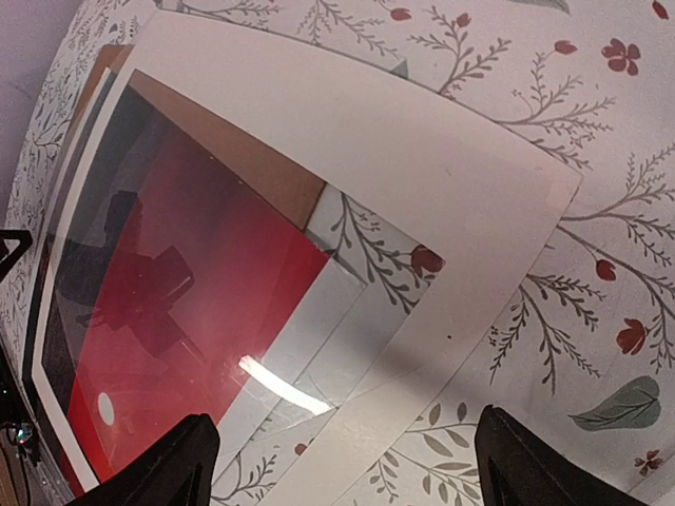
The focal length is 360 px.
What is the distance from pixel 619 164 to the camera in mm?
93

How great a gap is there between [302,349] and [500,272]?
0.081 m

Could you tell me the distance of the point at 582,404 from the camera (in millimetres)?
93

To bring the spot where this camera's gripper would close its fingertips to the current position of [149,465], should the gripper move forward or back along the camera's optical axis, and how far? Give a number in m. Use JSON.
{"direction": "back", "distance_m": 0.030}

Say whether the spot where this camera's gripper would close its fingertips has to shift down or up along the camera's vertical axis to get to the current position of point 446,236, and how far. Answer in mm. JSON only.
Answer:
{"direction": "up", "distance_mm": 57}

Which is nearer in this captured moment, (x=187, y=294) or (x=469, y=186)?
(x=469, y=186)

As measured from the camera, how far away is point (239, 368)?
153 millimetres

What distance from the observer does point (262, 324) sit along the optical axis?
0.149m

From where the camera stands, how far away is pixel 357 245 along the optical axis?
133 millimetres

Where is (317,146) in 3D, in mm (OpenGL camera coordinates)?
(-9, 43, -142)

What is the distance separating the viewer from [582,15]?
0.097 metres

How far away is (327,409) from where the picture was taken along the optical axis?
0.133 m

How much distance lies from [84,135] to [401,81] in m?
0.272

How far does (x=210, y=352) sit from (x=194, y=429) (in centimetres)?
7.7

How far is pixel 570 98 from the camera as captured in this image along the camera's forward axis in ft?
0.331

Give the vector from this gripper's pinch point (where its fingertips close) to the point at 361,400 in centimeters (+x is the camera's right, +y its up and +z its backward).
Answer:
(0.7, -0.4, -3.4)

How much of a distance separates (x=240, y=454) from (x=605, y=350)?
0.162 metres

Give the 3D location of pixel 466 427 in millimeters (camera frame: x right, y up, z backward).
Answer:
(44, -62, -110)

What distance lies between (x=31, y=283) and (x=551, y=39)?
18.72 inches

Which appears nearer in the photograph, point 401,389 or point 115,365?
point 401,389

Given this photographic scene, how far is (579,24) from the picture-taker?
0.098 metres

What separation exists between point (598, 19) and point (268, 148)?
0.496 feet

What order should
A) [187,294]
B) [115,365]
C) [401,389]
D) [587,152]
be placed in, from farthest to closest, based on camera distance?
1. [115,365]
2. [187,294]
3. [401,389]
4. [587,152]

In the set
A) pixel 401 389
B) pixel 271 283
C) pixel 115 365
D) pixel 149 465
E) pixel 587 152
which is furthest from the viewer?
pixel 115 365

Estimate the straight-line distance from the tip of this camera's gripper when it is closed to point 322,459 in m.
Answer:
0.053

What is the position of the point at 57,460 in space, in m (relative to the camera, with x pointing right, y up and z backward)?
(-0.315, -0.233, -0.267)

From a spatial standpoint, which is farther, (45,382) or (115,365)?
(45,382)
